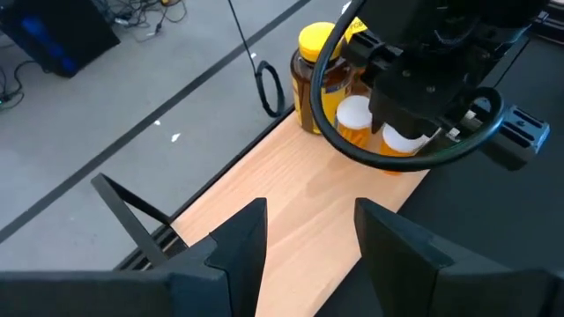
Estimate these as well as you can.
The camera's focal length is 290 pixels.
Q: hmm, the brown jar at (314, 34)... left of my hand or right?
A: Right.
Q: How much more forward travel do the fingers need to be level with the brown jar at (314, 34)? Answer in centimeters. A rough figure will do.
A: Approximately 23 centimeters.
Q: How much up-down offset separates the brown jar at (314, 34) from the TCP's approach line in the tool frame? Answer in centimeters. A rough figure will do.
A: Up by 8 centimeters.
